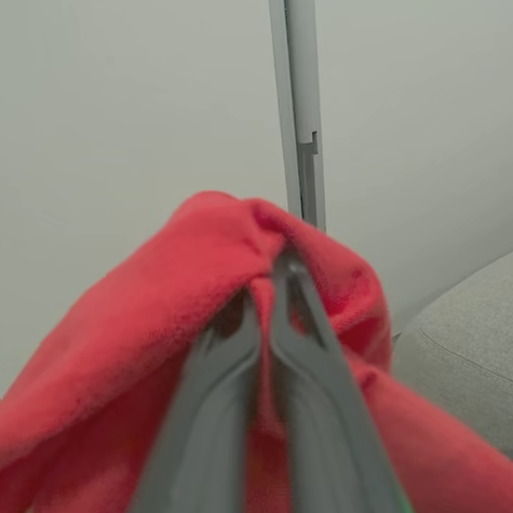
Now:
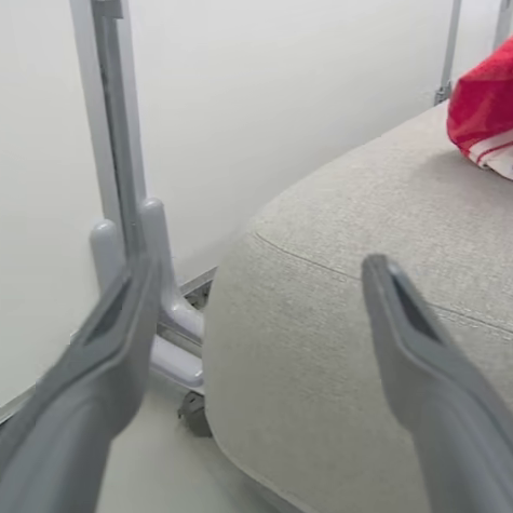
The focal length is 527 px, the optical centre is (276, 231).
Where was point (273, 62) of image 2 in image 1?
[436, 169]
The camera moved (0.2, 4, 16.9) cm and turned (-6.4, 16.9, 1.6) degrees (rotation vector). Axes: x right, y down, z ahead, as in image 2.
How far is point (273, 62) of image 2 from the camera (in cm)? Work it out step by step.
Match in image 1: (436, 169)
Lens distortion: small
With the camera's turn undone = (436, 169) rotated by (6.4, -16.9, -1.6) degrees = (275, 110)
Parallax in y = 110 - 62 = 48 px
Pixels from centre = 110 - 231 = -121 px
Depth = (focal length * move down - pixels from centre * move ahead) / parallax = (527 * 4 - (-121) * 16.9) / 48 = (2108 - (-2044.9)) / 48 = 4152.9 / 48 = 86.5 cm
